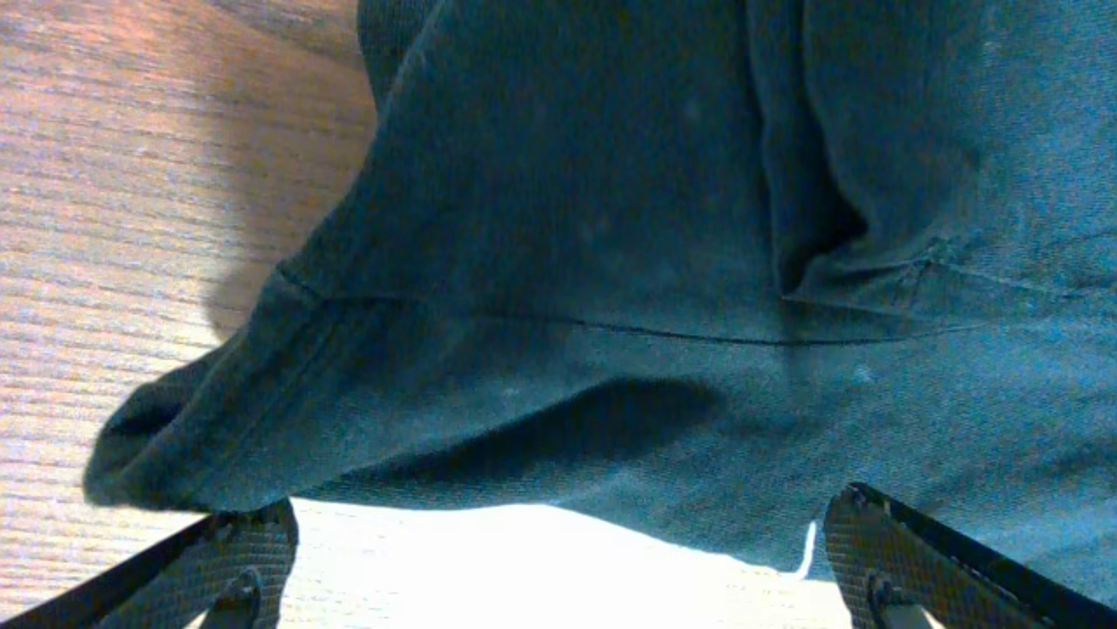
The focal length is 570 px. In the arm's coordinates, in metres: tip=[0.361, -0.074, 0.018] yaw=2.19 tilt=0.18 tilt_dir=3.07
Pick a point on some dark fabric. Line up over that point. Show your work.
Dark fabric: at (695, 285)
Where the gripper would land: (543, 437)
Error right in the picture ≈ 0.030 m
Error up in the picture ≈ 0.032 m
Picture right, in the arm's axes = (cos(yaw), sin(yaw)) = (cos(2.19), sin(2.19)) = (-0.580, 0.814)
Picture up, in the arm's axes = (-sin(yaw), cos(yaw)) = (-0.814, -0.580)
Move = error right × picture right + error up × picture up = 0.030 × (-0.580, 0.814) + 0.032 × (-0.814, -0.580) = (-0.043, 0.006) m
Goal = tip + move = (0.361, -0.074) + (-0.043, 0.006) = (0.318, -0.068) m
Length of the move = √((-0.043)² + 0.006²) = 0.043 m
Lined up already (within 0.02 m)? 0.043 ≥ 0.02, so no
